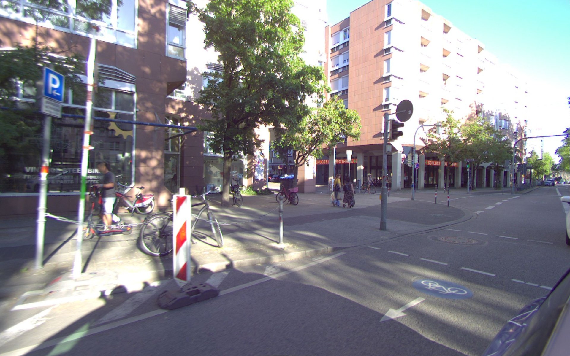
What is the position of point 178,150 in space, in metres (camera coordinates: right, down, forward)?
(-6.75, -1.55, 19.38)

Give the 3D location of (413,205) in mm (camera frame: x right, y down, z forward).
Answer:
(6821, 1514, 15183)

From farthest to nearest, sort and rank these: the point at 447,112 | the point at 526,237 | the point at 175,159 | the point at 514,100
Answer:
1. the point at 514,100
2. the point at 447,112
3. the point at 175,159
4. the point at 526,237

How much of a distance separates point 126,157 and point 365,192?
713 inches

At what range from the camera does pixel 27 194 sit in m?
9.18

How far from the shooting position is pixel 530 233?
8.24m

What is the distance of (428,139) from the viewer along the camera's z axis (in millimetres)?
33816

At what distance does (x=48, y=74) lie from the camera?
420cm

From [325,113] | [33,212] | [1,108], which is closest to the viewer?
[1,108]

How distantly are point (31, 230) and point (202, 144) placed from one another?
12336mm

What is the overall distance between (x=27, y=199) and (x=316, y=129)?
1316 cm

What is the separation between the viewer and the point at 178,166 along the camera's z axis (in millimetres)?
19283

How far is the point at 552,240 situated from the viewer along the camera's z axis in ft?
23.4

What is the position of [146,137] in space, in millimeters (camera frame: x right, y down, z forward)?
(-5089, -1350, 11156)

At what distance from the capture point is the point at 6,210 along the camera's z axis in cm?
891

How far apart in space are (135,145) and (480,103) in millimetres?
46301

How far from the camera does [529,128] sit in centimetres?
5764

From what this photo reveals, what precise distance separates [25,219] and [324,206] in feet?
37.7

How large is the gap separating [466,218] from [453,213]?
1208 millimetres

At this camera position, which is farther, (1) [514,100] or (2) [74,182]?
(1) [514,100]

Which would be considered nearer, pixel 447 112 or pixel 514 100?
pixel 447 112

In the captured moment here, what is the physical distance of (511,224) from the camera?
970 centimetres

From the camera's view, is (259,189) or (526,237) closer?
(526,237)
